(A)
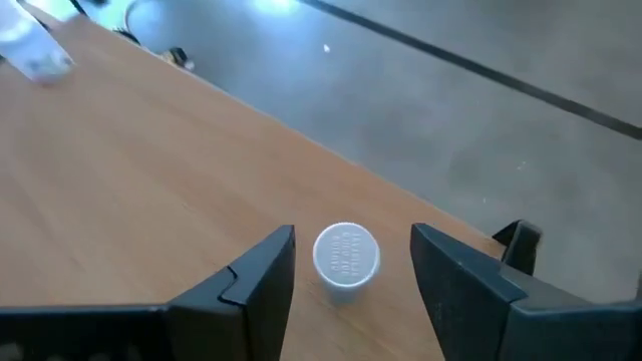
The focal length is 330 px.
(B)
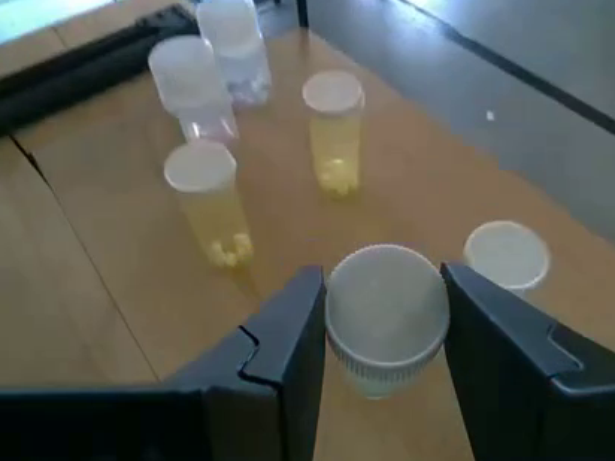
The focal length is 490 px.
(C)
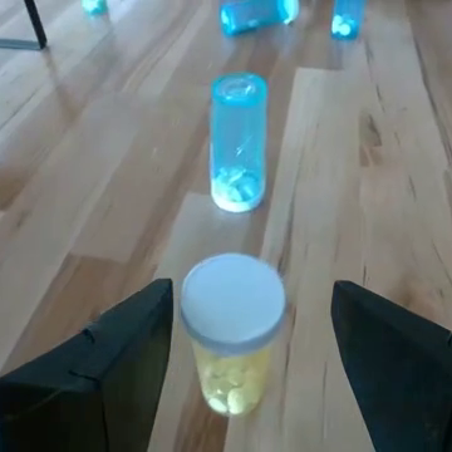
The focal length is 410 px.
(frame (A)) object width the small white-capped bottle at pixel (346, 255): 2.6 cm
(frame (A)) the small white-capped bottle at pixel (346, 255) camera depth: 13.0 cm
